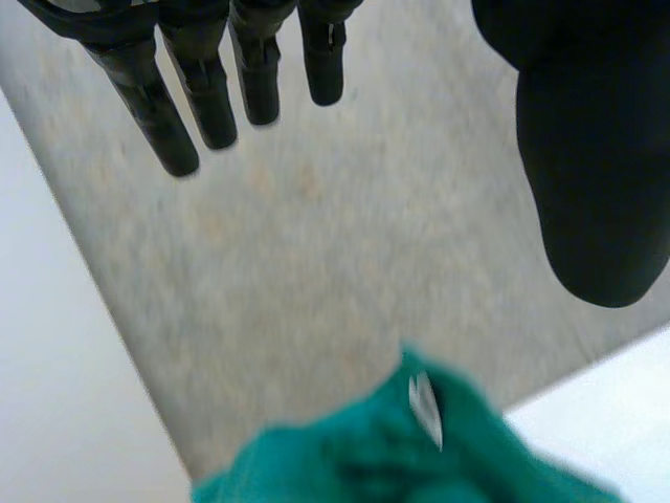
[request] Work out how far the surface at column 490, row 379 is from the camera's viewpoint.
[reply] around 56.6 cm
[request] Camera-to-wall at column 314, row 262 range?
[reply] around 56.5 cm
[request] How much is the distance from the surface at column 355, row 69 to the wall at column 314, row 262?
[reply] around 27.6 cm
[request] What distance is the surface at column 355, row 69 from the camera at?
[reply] around 57.4 cm
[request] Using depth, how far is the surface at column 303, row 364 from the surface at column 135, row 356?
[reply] around 22.7 cm
